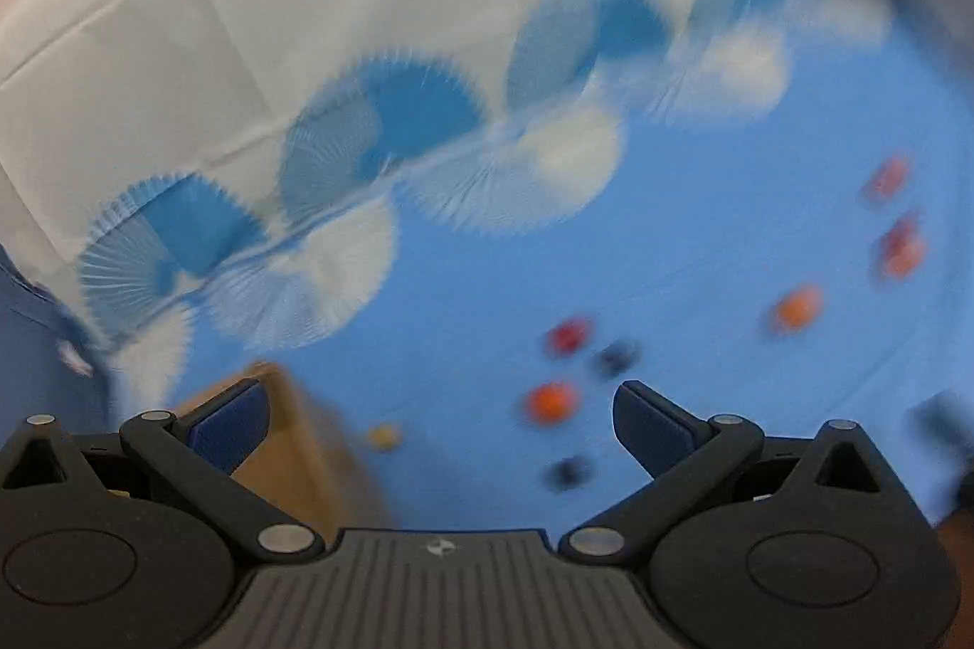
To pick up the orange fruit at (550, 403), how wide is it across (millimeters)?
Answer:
That'd be about 48 mm.
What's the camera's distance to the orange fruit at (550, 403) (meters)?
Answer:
That's 0.448 m.
